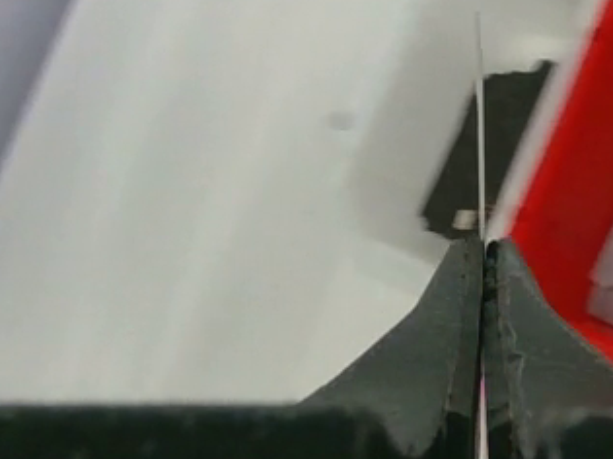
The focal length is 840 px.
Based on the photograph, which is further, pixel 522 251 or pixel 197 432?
pixel 522 251

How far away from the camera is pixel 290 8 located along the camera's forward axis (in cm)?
64.6

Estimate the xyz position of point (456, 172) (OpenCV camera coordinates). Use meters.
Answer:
(0.085, -0.032, 0.470)

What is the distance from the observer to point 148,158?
28.18 inches

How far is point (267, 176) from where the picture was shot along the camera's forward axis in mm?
607

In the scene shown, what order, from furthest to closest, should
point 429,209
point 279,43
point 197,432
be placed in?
1. point 279,43
2. point 429,209
3. point 197,432

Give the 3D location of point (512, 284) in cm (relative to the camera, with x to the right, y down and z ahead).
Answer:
(2.9, 0.8, 11.5)

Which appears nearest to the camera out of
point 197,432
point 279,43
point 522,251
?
point 197,432

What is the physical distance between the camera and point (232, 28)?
691 millimetres

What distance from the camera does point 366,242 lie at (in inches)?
18.15

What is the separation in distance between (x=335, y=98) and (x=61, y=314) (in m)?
0.303

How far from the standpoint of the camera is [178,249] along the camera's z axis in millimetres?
653

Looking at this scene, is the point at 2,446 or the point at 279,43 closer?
the point at 2,446

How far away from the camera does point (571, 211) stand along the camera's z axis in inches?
14.51

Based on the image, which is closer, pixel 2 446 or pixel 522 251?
pixel 2 446

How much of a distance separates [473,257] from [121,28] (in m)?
0.732

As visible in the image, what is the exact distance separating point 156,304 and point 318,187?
16.2cm

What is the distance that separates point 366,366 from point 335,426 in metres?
0.058

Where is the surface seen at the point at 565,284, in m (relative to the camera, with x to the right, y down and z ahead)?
(0.120, 0.026, 0.380)

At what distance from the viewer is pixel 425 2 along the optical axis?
44.1 centimetres

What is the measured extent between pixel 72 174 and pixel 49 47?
20.9cm

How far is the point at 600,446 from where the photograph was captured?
32 mm

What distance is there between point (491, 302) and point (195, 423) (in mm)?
79
